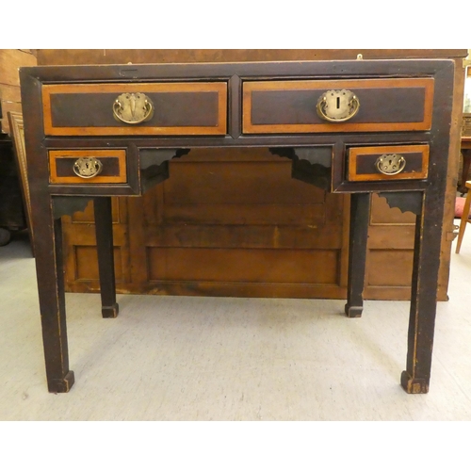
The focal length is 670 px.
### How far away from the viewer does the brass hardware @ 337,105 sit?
1.58 meters.

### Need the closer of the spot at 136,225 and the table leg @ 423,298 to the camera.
The table leg @ 423,298.

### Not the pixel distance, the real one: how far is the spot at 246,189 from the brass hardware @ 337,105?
0.75 meters.

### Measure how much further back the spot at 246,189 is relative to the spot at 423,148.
0.68 meters.

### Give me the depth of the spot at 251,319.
2.17 meters.

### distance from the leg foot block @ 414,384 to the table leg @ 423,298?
0.23 meters.

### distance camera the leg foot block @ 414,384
1.71 meters.

